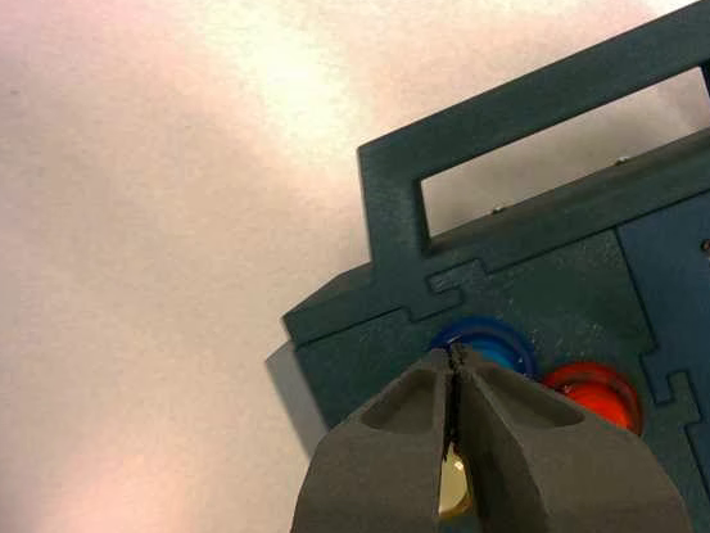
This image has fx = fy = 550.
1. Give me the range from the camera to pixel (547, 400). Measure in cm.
Maybe 9.5 cm.
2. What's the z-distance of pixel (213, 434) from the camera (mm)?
About 280 mm.
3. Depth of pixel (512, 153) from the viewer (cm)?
Looks like 23.0 cm.
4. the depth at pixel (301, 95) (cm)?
Its depth is about 24.4 cm.
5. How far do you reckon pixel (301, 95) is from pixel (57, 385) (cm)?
Close to 19.2 cm.
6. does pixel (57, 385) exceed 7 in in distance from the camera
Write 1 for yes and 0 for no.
1
